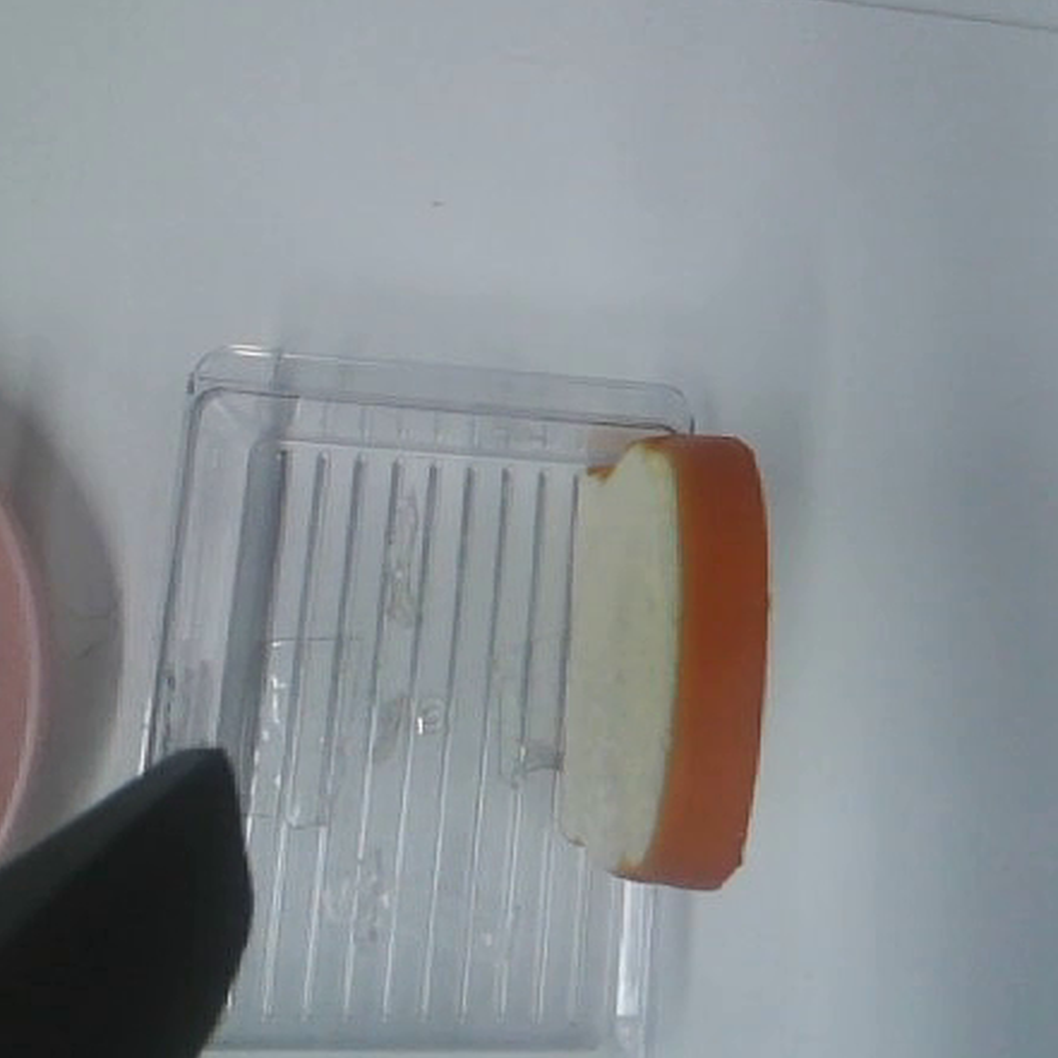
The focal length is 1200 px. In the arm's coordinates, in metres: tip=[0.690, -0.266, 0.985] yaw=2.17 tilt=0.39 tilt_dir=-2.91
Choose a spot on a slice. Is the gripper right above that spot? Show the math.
Slice: at (670, 581)
Going straight down, the gripper lands at: (543, 597)
Gap right in the image ≈ 0.018 m
Gap up in the image ≈ 0.014 m
Image right, in the arm's axes = (cos(yaw), sin(yaw)) = (cos(2.17), sin(2.17)) = (-0.564, 0.826)
Image up, in the arm's axes = (-sin(yaw), cos(yaw)) = (-0.826, -0.564)
Move = gap right * image right + gap up * image up = 0.018 * (-0.564, 0.826) + 0.014 * (-0.826, -0.564) = (-0.022, 0.007) m
Target = tip + move = (0.690, -0.266) + (-0.022, 0.007) = (0.668, -0.259) m
Distance to move = sqrt((-0.022)^2 + 0.007^2) = 0.023 m
Lined up (within 0.02 m)? 0.023 >= 0.02, so no
